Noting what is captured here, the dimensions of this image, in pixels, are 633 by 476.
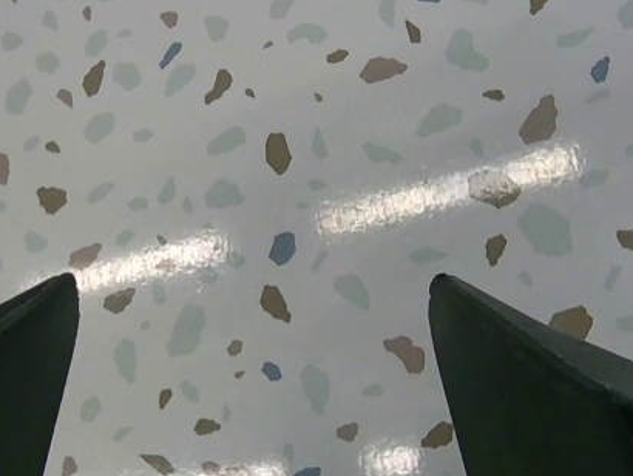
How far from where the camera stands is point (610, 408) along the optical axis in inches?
3.07

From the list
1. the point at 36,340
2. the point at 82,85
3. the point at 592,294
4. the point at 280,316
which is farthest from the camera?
the point at 82,85

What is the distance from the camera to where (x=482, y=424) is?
0.12 meters

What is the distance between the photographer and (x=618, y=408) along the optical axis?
7.6cm

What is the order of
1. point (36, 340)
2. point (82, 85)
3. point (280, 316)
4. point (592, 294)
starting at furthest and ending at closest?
point (82, 85) > point (280, 316) > point (592, 294) > point (36, 340)

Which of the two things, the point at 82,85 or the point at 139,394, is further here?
the point at 82,85

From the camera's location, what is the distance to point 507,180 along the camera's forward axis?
266 millimetres

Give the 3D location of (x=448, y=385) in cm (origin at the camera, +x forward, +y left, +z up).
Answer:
(14.0, -2.9, -3.3)

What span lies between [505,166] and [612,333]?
78 millimetres

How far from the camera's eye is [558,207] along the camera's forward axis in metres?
0.26

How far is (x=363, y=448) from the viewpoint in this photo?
0.882 feet

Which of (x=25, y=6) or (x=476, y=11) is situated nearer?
(x=476, y=11)

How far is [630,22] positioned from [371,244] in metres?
0.14

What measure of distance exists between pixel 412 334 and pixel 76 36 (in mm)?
237

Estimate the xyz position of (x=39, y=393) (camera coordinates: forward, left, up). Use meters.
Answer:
(0.119, 0.056, -0.032)

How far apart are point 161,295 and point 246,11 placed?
0.15 m

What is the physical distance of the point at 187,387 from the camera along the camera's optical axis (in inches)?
11.36

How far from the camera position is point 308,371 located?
27.7cm

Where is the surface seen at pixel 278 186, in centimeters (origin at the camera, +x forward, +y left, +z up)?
(28.7, 1.8, 2.5)

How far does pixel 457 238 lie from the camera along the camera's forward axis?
268 mm

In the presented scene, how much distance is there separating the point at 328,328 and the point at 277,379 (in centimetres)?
3.3

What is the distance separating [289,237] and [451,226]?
0.07 m

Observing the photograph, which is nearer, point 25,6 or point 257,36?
point 257,36
